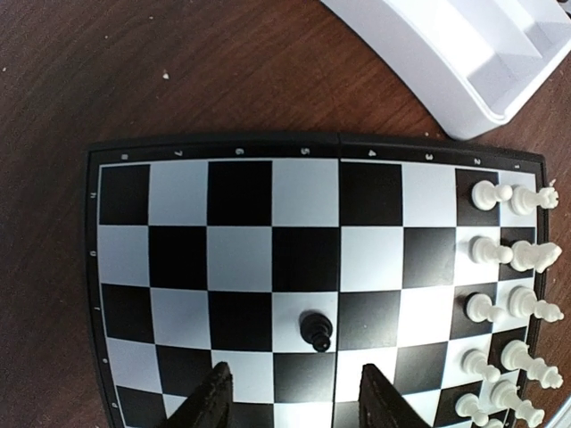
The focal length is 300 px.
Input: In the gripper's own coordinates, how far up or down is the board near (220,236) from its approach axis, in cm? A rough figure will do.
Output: up 2 cm
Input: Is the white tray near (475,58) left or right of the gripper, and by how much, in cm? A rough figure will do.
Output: right 12 cm
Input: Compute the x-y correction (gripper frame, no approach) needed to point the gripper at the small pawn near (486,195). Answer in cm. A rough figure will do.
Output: right 10 cm, up 4 cm
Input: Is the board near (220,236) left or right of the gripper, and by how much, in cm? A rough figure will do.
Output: left 4 cm
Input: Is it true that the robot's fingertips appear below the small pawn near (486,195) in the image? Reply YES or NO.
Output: YES
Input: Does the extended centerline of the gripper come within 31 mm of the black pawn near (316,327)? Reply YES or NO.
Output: YES
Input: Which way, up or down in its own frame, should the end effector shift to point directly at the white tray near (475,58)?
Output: up
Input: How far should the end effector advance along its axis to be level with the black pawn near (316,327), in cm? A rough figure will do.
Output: approx. 4 cm
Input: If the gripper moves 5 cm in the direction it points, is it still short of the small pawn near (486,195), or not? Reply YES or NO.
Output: YES
